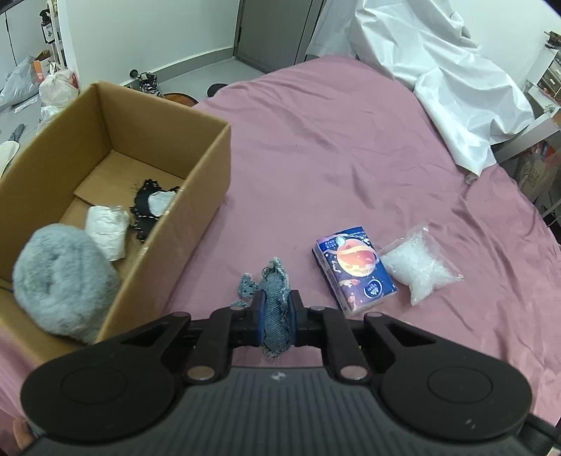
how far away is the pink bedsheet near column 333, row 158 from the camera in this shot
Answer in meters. 0.293 m.
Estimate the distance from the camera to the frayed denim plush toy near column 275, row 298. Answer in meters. 0.141 m.
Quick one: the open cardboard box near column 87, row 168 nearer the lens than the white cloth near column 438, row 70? Yes.
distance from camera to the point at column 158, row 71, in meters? 1.019 m.
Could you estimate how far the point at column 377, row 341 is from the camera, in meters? 0.078 m.
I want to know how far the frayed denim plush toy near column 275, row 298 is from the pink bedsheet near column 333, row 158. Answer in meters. 0.207 m.
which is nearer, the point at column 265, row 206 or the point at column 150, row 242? The point at column 150, row 242.
